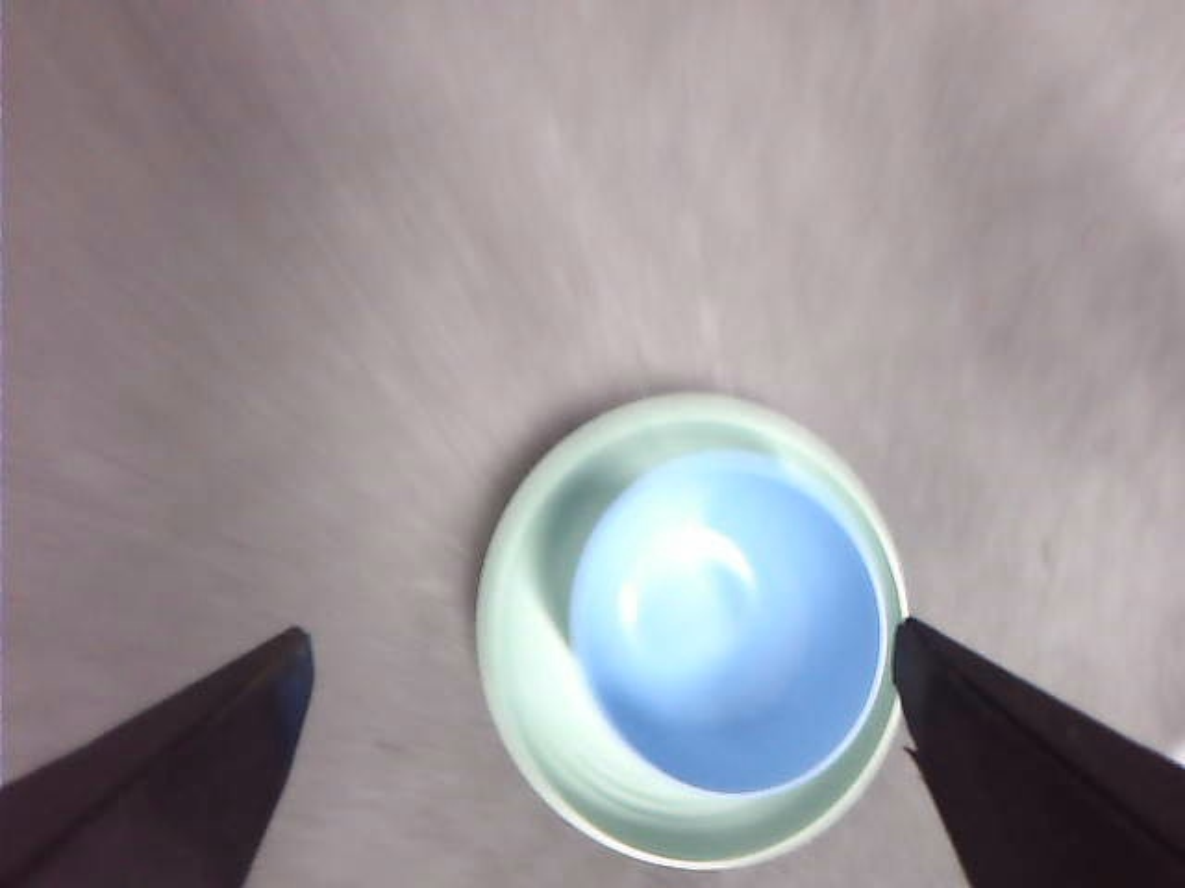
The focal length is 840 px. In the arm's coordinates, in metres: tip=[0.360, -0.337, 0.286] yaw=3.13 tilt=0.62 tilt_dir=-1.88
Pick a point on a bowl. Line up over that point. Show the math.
Bowl: at (728, 618)
Spot straight below the gripper: (494, 645)
Offset right in the picture ~ 0.111 m
Offset up in the picture ~ 0.010 m
Picture right, in the arm's axes = (cos(yaw), sin(yaw)) = (cos(3.13), sin(3.13)) = (-1.000, 0.012)
Picture up, in the arm's axes = (-sin(yaw), cos(yaw)) = (-0.012, -1.000)
Move = offset right * picture right + offset up * picture up = 0.111 * (-1.000, 0.012) + 0.010 * (-0.012, -1.000) = (-0.111, -0.009) m
New position = tip + move = (0.360, -0.337) + (-0.111, -0.009) = (0.249, -0.346) m
Distance to move = sqrt((-0.111)**2 + (-0.009)**2) = 0.111 m
Lined up already (within 0.02 m)? 0.111 >= 0.02, so no
